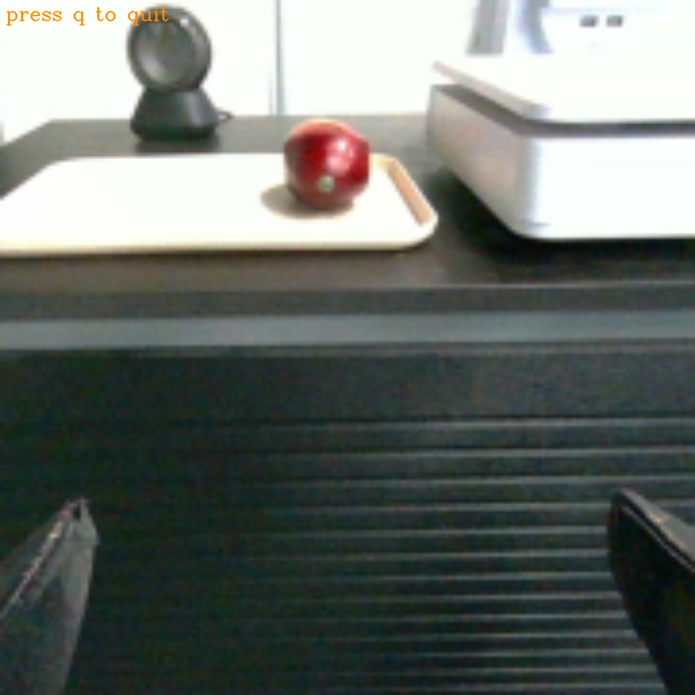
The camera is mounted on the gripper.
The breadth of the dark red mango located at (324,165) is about 0.058 m.
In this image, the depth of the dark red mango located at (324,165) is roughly 0.425 m.
